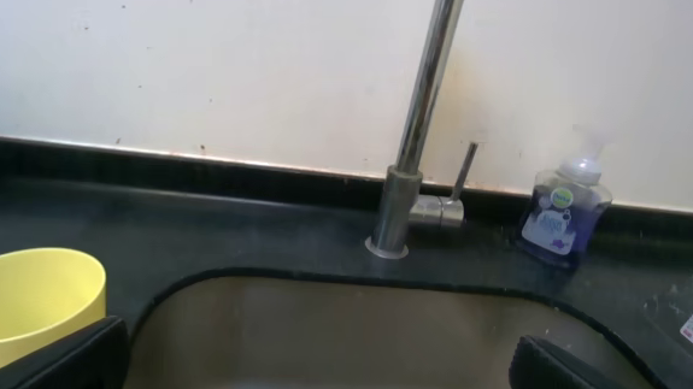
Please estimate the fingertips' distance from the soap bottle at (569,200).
Roughly 42.6 centimeters

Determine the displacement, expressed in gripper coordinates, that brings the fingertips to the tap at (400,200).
Right 7.4 centimeters, down 10.0 centimeters and forward 28.0 centimeters

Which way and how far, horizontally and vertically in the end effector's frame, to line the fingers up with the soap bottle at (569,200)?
Right 26.4 centimeters and down 11.6 centimeters

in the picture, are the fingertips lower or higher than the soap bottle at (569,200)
Lower

